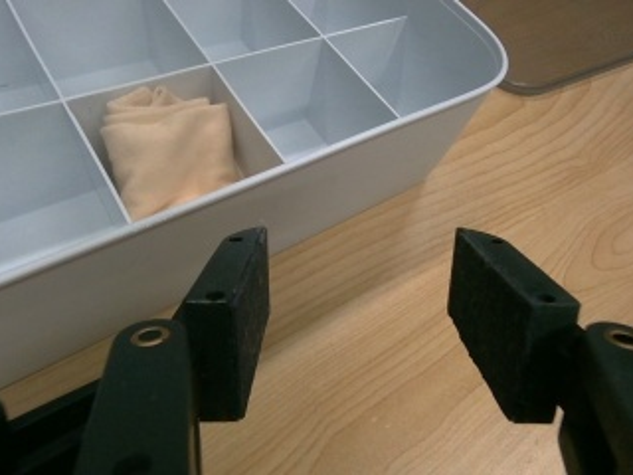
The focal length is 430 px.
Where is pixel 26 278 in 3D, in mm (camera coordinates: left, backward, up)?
(72, -107, -10)

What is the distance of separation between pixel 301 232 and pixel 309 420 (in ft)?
0.27

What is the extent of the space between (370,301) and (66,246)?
140mm

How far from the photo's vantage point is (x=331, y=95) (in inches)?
9.00

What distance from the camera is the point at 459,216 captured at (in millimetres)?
248

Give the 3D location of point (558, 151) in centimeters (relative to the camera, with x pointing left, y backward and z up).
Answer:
(-16.9, -29.6, 6.0)

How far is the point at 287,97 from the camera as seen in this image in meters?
0.23

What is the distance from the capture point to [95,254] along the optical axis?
11.5 cm

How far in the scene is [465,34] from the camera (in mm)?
215

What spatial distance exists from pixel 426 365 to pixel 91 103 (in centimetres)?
18.0

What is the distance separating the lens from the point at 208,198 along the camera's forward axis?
0.415 ft

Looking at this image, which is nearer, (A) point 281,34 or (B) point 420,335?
(B) point 420,335

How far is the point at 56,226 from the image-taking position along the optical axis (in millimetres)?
193

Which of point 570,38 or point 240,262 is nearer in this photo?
point 240,262

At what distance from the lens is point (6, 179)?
173mm

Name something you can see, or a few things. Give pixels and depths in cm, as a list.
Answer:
- folded peach cloth (169, 149): 17.3 cm

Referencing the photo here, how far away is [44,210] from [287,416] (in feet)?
0.47

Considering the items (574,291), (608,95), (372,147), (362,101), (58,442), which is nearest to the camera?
(58,442)
